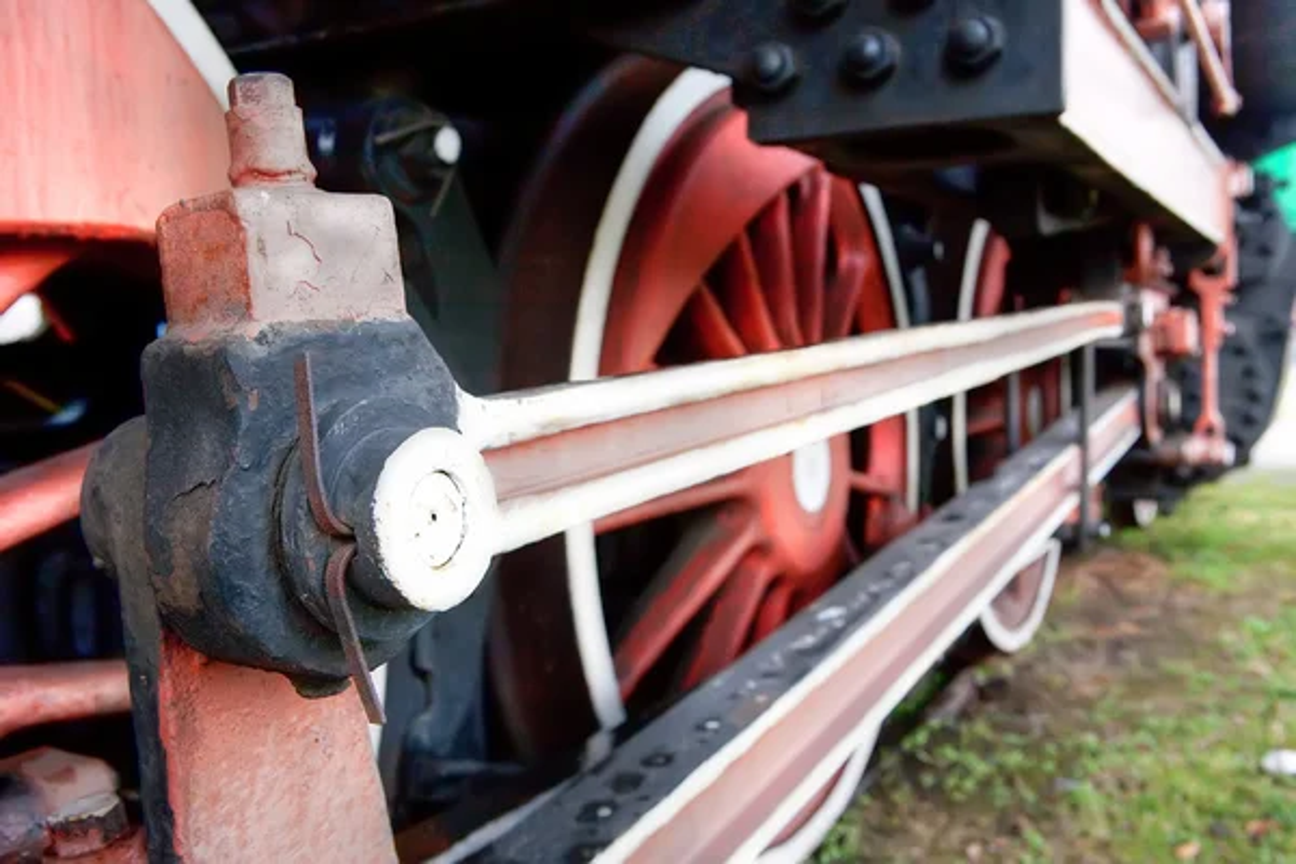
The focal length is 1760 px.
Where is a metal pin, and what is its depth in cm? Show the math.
Position in the image: (338, 554)
Edge pixels: (299, 359), (372, 722)
Span in pixels = √((372 - 299)² + (722 - 359)²) = 370 px
Real span ≈ 18.8 cm
Depth = focal length · real span / span in pixels = 1760 · 18.8 / 370 = 89.4 cm
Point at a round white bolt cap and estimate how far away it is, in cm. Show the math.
Position in the image: (435, 519)
Edge pixels: (435, 428), (435, 610)
Span in pixels = 610 - 428 = 182 px
Real span ≈ 9.3 cm
Depth = focal length · real span / span in pixels = 1760 · 9.3 / 182 = 89.9 cm
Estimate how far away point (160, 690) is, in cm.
96.0
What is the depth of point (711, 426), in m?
1.282
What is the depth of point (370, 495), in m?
0.877
